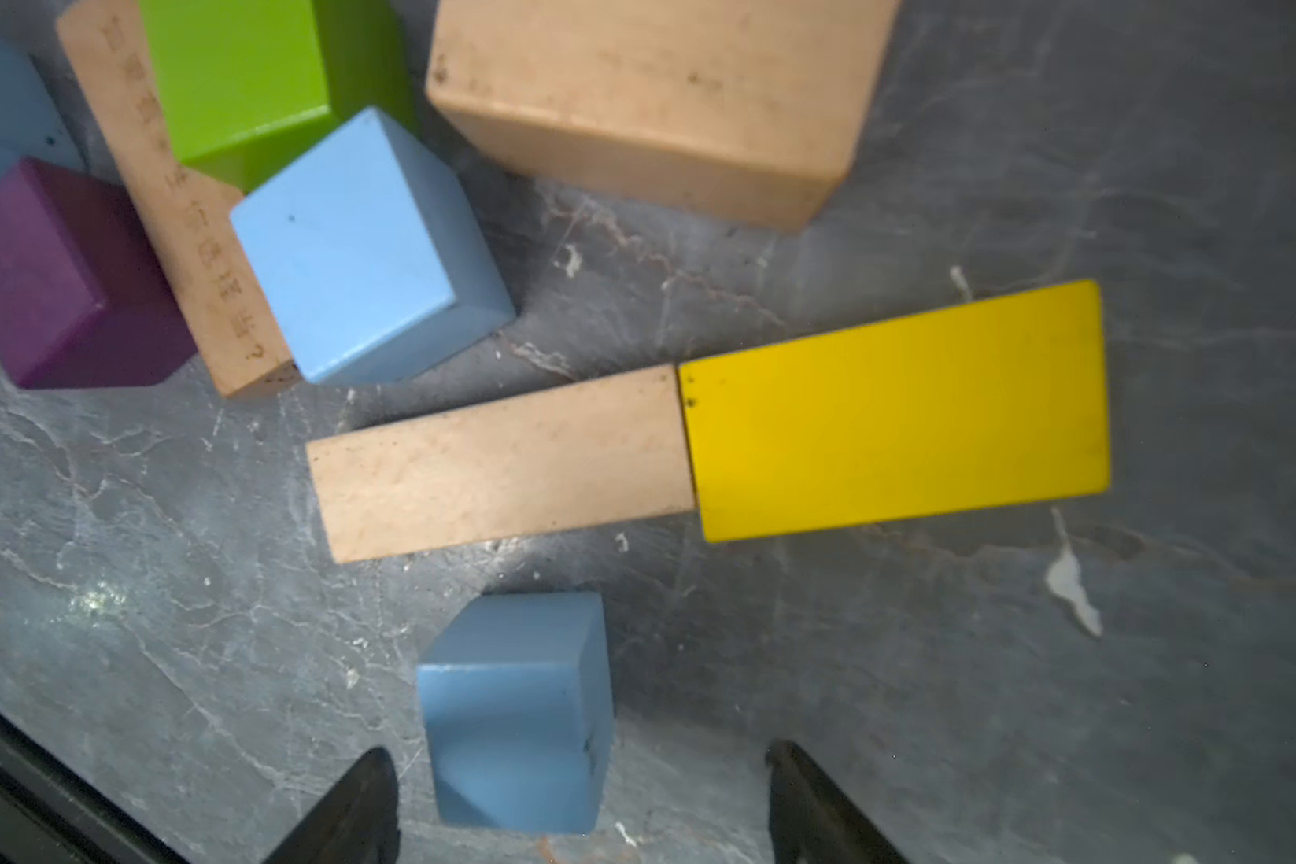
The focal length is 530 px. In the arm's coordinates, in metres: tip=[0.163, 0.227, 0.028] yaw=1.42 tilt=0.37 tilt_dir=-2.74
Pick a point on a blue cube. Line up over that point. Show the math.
Blue cube: at (516, 711)
Where the gripper would land: (584, 771)
Gap right in the picture ≈ -0.011 m
Gap up in the picture ≈ 0.013 m
Picture right, in the arm's axes = (cos(yaw), sin(yaw)) = (cos(1.42), sin(1.42)) = (0.150, 0.989)
Picture up, in the arm's axes = (-sin(yaw), cos(yaw)) = (-0.989, 0.150)
Move = gap right × picture right + gap up × picture up = -0.011 × (0.150, 0.989) + 0.013 × (-0.989, 0.150) = (-0.015, -0.009) m
New position = tip + move = (0.163, 0.227) + (-0.015, -0.009) = (0.148, 0.218) m
Length of the move = √((-0.015)² + (-0.009)²) = 0.017 m
Lined up already (within 0.02 m)? 0.017 < 0.02, so yes
